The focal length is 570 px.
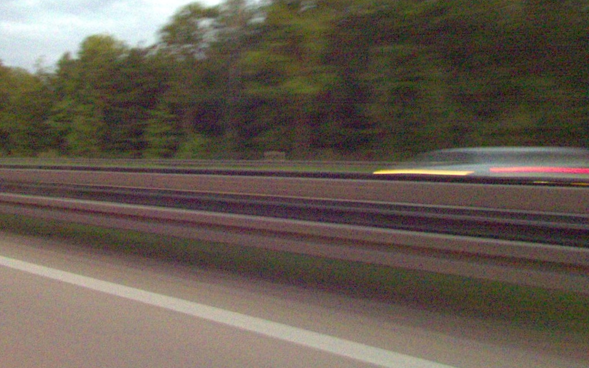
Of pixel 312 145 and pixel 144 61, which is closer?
pixel 312 145

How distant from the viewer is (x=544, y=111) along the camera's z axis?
38358 millimetres

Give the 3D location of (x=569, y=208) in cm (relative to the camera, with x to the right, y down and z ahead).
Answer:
(199, 16, 457)

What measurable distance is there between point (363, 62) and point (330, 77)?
10.6ft

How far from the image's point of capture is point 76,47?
6900 cm

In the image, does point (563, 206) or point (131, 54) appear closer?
point (563, 206)

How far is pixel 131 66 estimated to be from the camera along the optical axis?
65.6 m

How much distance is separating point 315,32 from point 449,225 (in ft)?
121

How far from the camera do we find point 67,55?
2903 inches

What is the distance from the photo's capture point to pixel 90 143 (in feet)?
229

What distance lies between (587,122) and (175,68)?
37.1 meters

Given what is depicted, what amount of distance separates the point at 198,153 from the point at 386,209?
50165 millimetres

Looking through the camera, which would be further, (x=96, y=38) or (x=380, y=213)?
(x=96, y=38)

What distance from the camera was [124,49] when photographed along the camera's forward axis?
66.8 m

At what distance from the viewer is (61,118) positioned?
220ft

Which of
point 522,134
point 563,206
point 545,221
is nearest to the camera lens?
point 563,206

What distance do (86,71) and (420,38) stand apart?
137ft

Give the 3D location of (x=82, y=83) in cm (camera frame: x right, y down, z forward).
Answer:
(-2614, -1204, 6747)

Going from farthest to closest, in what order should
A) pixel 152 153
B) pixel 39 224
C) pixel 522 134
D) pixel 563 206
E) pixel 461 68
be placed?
pixel 152 153 > pixel 461 68 > pixel 522 134 > pixel 39 224 > pixel 563 206

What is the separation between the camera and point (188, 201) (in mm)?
9447

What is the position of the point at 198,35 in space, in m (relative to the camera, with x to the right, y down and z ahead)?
(-9.73, -14.61, 56.68)

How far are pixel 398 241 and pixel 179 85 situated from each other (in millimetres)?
53475

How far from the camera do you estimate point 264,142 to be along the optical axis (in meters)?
47.4
